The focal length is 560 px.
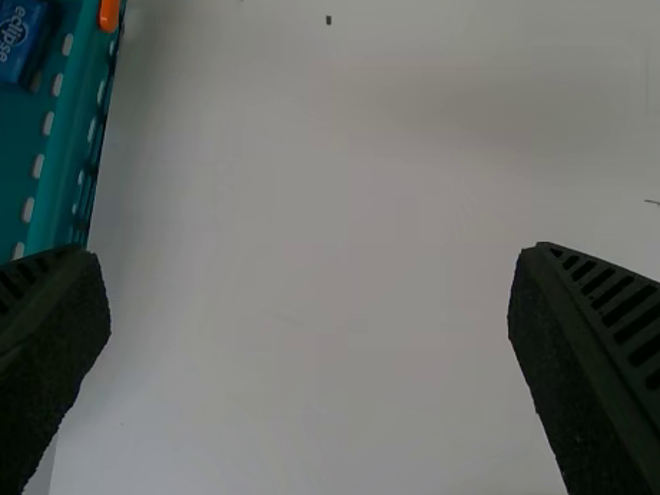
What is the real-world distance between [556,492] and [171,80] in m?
0.352

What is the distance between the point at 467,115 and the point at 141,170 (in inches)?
8.38

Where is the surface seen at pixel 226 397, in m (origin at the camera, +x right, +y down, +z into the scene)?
(-0.060, 0.087, 0.335)

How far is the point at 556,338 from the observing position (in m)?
0.091

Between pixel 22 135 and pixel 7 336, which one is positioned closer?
pixel 7 336

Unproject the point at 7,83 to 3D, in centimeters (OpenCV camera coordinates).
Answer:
(-25.7, -13.1, 44.2)

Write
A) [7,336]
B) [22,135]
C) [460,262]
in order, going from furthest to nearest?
[22,135], [460,262], [7,336]

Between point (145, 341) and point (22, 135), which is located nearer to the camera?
point (145, 341)

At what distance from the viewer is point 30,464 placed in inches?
3.57

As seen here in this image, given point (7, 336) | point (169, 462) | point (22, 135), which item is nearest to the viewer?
point (7, 336)

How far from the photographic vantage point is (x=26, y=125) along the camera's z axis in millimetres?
458

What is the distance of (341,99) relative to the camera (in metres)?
0.358

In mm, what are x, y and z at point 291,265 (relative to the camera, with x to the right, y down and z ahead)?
(-23, 11, 346)

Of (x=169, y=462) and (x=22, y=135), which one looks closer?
(x=169, y=462)

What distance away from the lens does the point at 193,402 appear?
33.3cm

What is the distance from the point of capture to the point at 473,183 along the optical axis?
0.362 metres

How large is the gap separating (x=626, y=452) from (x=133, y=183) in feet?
1.049

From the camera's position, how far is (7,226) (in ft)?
1.483

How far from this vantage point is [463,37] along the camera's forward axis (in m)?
0.371

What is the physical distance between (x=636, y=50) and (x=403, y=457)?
0.323 meters

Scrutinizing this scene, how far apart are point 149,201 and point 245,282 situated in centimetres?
7.6

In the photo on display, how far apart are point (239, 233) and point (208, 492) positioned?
150 millimetres

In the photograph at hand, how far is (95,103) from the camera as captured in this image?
313mm
